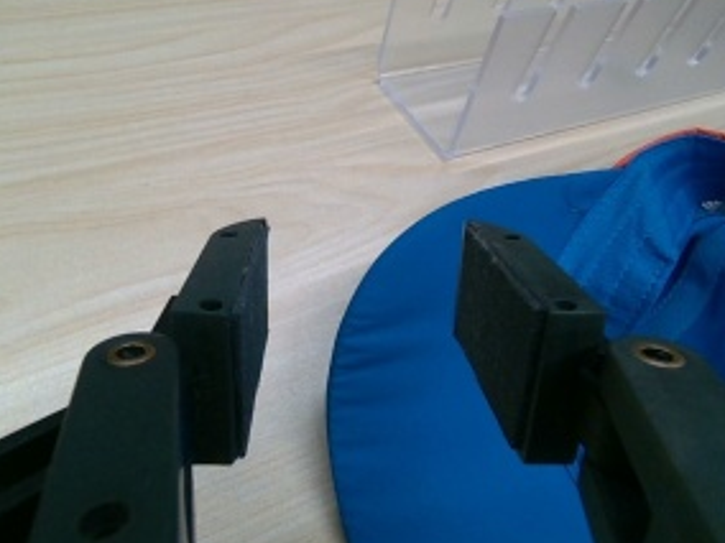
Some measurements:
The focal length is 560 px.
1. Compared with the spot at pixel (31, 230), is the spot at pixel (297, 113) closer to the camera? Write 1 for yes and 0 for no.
0
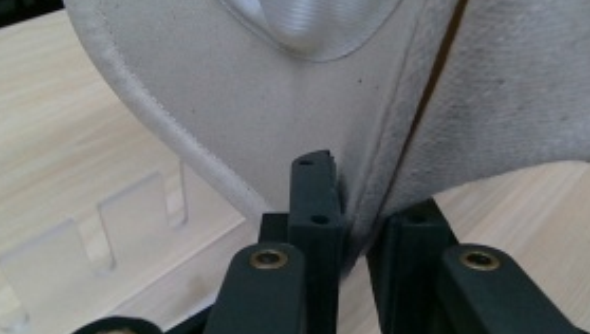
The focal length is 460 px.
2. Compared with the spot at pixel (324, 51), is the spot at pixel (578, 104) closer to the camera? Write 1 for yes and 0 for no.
1
